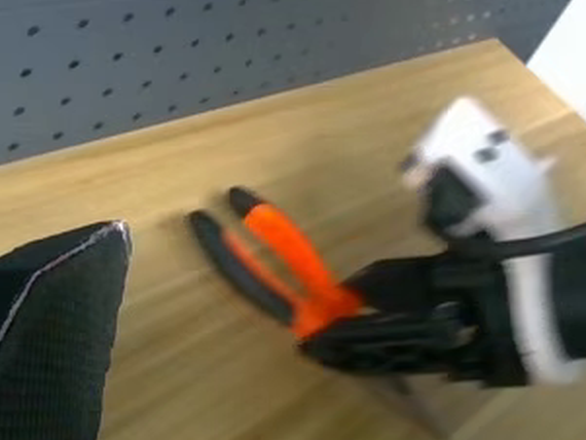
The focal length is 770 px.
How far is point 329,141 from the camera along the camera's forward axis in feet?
1.631

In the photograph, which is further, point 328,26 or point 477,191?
point 328,26

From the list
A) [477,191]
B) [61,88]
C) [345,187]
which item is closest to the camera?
[477,191]

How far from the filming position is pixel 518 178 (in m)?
0.319

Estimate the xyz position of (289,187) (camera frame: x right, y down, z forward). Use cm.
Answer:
(-0.2, -1.9, 45.6)

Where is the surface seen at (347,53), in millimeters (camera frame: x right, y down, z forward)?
(38, -116, 529)

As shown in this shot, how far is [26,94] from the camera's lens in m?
0.367

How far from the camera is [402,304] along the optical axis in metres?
0.351

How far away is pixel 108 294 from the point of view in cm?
9.9

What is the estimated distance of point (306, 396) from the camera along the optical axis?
14.72 inches

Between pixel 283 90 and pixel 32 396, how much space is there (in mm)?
450

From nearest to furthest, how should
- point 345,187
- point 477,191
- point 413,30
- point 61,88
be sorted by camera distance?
1. point 477,191
2. point 61,88
3. point 345,187
4. point 413,30

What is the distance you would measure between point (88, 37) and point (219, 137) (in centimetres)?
11.9

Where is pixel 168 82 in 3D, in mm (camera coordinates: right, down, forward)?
(-69, -77, 429)

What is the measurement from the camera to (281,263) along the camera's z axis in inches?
16.29

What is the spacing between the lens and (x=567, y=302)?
29.7cm

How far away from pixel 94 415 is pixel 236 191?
13.16 inches

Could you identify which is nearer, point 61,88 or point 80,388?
point 80,388

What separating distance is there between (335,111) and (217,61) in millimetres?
108

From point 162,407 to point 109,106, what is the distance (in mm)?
164

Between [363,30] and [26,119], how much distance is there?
0.241m

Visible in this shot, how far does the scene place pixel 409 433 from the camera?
0.381 metres
